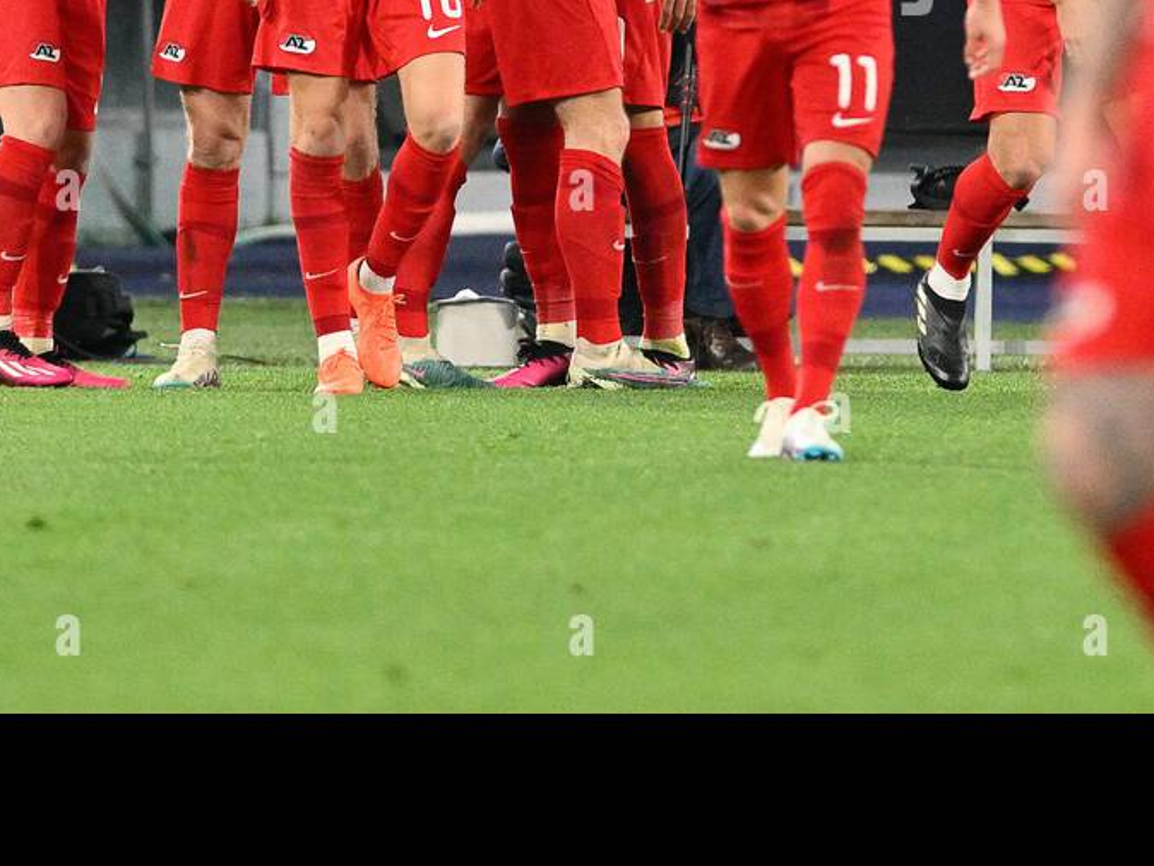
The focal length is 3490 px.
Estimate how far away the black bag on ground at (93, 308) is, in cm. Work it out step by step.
Edges: (97, 268), (98, 361)
Physical span ≈ 29.7 cm
Apparent span = √((98 − 97)² + (361 − 268)²) = 93 px
Depth = focal length × physical span / apparent span = 3490 × 29.7 / 93 = 1114.5 cm
